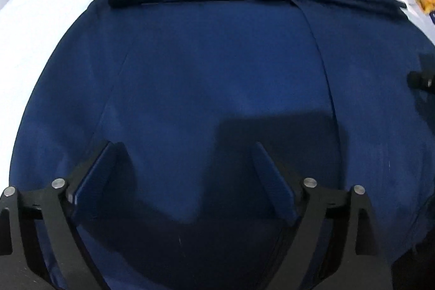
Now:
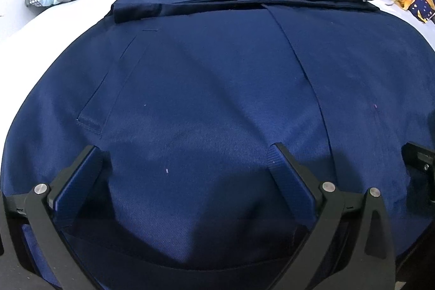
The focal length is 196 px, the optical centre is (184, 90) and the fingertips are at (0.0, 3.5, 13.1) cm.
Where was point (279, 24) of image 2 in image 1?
[311, 28]
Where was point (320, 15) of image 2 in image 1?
[352, 19]
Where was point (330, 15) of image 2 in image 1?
[361, 20]
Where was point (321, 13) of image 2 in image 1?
[352, 15]
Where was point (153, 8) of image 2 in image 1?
out of view
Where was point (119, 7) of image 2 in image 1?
out of view
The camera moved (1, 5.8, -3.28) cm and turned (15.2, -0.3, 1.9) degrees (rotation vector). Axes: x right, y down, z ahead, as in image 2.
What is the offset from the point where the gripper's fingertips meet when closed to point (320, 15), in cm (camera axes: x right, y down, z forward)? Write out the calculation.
In image 1: (352, 19)
Lens distortion: noticeable, but triangulation still works here
Without the rotation = (352, 19) rotated by (-15.2, 0.3, -1.9) degrees = (342, 69)
Parallax in y = 69 − 15 = 54 px
Pixels from centre = 69 − 90 = -21 px
Depth = (focal length × move down − pixels from centre × move ahead) / parallax = (196 × 5.8 − (-21) × (-3.28)) / 54 = (1136.8 − 68.88) / 54 = 1067.92 / 54 = 19.8 cm
Right of the camera ≈ 17.9 cm
Down from the camera ≈ -9.9 cm
From the fingertips = (right, down, depth) − fingertips = (17.9, -9.9, 19.8) − (0.0, 3.5, 13.1) = (17.9, -13.4, 6.7) cm
Between the fingers? no
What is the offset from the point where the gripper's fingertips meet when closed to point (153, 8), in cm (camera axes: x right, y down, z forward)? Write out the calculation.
In image 1: out of view, so can't triangulate
Depth by eye ≈ 24.4 cm
Right of the camera ≈ -4.1 cm
Down from the camera ≈ -11.0 cm
From the fingertips = (right, down, depth) − fingertips = (-4.1, -11.0, 24.4) − (0.0, 3.5, 13.1) = (-4.1, -14.5, 11.3) cm
Between the fingers? no
